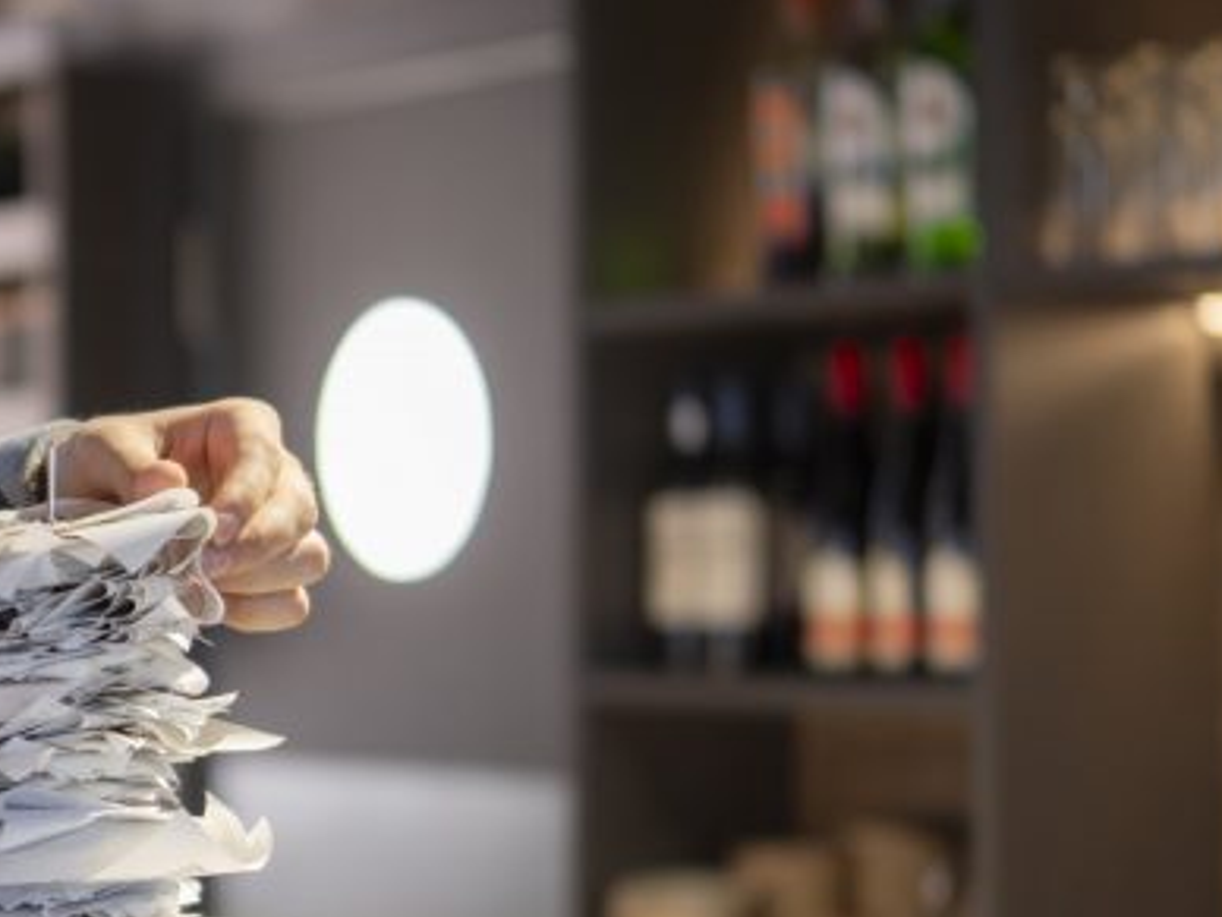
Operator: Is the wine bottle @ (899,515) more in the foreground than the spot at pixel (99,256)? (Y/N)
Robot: Y
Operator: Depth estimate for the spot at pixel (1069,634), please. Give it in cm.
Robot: 325.9 cm
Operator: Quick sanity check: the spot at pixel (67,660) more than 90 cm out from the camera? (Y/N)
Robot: Y
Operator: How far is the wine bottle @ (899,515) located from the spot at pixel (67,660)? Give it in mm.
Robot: 1755 mm
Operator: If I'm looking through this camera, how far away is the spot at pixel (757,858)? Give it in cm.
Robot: 356.3 cm
